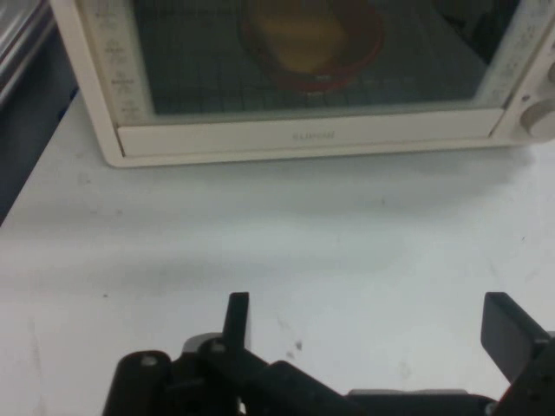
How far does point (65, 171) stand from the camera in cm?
58.1

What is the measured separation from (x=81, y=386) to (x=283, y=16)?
1.218ft

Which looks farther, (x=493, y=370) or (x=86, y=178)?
(x=86, y=178)

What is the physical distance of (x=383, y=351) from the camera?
0.476 m

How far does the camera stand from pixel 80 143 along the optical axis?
602mm

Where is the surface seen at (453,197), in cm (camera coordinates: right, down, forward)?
(19.2, -1.1, 57.8)

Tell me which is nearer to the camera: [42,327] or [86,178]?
[42,327]

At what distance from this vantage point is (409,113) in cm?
53.8

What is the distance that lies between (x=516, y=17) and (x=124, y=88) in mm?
351

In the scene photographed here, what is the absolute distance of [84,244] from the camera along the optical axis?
1.721ft

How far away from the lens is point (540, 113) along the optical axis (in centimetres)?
54.3

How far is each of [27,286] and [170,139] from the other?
19.4 cm

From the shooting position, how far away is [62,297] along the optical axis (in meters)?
0.492

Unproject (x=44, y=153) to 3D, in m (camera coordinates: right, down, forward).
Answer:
(-0.262, -0.060, 0.594)

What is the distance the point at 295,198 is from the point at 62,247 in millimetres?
241

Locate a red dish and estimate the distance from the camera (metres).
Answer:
[314,39], 0.504 metres

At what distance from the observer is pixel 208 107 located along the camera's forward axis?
0.510 m
